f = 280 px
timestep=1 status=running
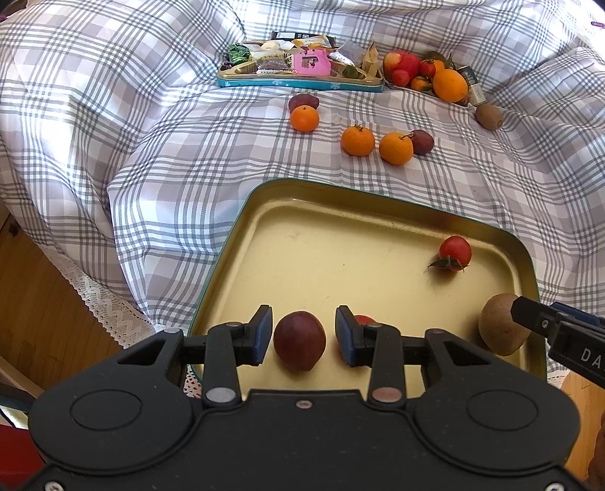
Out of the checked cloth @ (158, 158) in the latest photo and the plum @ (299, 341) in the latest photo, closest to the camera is the plum.
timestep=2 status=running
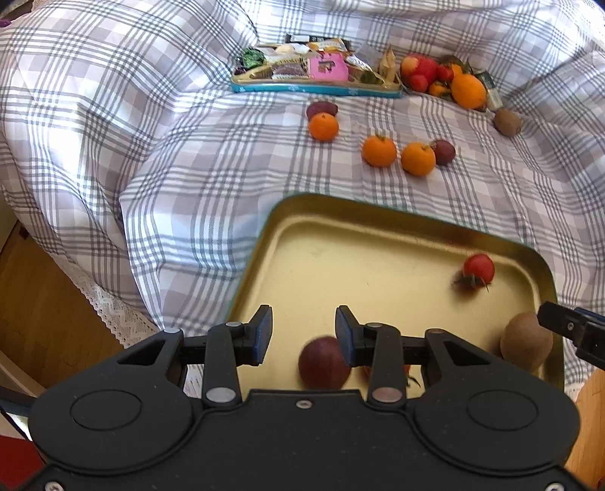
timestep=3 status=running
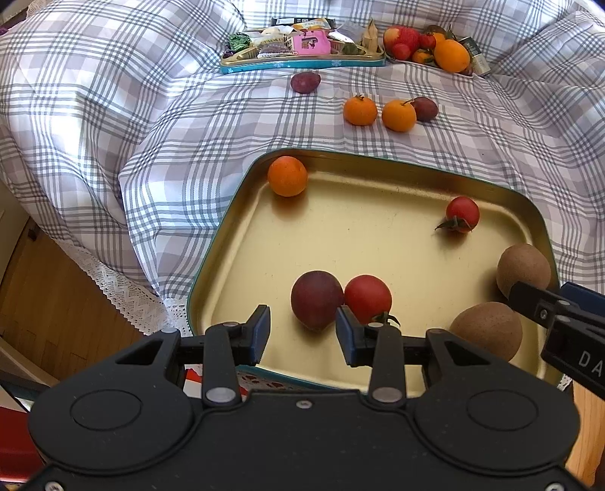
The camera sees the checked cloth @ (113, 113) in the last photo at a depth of 31.2 cm.
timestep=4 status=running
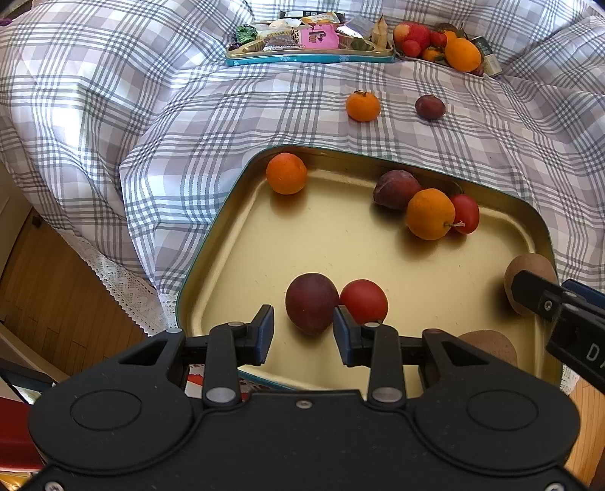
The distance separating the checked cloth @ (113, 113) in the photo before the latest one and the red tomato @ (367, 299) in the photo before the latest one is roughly 41.9 cm.
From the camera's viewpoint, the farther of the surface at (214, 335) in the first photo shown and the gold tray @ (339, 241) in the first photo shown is the gold tray @ (339, 241) in the first photo shown.
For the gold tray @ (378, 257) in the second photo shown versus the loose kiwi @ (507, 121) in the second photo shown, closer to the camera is the gold tray.
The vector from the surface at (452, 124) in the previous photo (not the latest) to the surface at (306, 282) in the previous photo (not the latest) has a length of 32.2 cm.
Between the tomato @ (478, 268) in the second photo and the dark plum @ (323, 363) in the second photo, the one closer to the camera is the dark plum.
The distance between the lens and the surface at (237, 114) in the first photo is 37.7 cm.
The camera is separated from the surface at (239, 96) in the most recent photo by 35.4 cm.
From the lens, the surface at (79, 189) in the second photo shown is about 26.1 cm away.
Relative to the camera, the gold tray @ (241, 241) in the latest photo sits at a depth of 23.9 cm.
